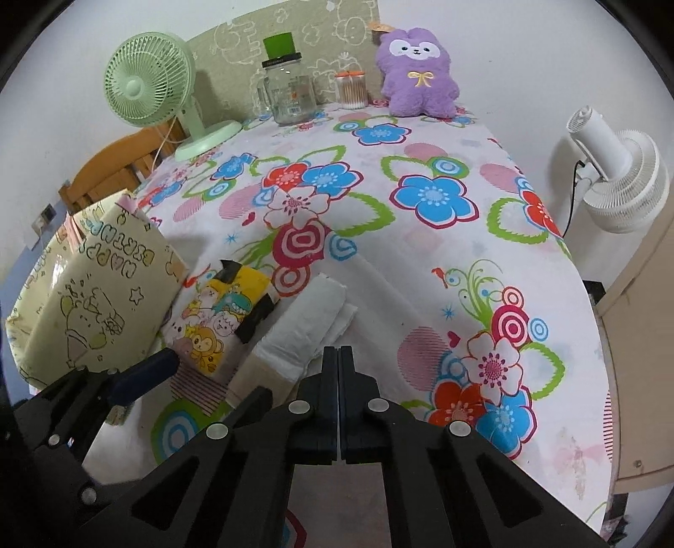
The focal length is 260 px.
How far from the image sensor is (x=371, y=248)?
0.189m

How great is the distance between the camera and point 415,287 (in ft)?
0.534

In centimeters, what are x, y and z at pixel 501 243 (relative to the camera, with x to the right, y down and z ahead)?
(13.2, -3.5, 17.2)

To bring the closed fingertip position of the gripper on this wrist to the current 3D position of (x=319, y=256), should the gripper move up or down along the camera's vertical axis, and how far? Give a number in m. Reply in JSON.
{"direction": "up", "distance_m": 0.060}

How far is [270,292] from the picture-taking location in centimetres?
16.3

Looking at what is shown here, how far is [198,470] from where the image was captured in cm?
4.7

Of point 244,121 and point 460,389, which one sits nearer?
point 460,389

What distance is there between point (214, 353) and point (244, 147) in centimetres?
39.1

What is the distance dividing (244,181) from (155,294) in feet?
0.627

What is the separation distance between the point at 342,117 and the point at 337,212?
0.296 metres

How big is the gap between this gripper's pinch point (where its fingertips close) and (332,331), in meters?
0.023

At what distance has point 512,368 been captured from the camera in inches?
4.68

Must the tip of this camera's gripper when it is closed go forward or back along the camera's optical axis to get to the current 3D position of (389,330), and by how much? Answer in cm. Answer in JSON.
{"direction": "forward", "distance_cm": 2.0}

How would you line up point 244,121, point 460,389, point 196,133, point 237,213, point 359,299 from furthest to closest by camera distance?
point 244,121
point 196,133
point 237,213
point 359,299
point 460,389

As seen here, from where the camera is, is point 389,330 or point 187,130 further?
point 187,130

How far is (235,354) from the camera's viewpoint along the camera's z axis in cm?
14.5

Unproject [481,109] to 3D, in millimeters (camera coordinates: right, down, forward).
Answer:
(336, -409, 415)

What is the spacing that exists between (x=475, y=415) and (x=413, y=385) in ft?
0.128

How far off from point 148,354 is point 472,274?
0.831 ft

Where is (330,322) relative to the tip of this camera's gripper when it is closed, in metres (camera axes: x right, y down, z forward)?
(-0.003, -0.017, 0.019)

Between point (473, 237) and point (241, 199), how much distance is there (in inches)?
9.44

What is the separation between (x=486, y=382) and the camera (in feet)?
0.390

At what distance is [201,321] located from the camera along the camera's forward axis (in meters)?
0.147

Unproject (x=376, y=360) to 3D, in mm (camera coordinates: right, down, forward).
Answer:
(23, 40, 139)

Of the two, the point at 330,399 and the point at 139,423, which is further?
the point at 139,423

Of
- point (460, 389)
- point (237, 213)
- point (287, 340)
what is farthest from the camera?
point (237, 213)

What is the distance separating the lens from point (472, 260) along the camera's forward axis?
6.59 inches
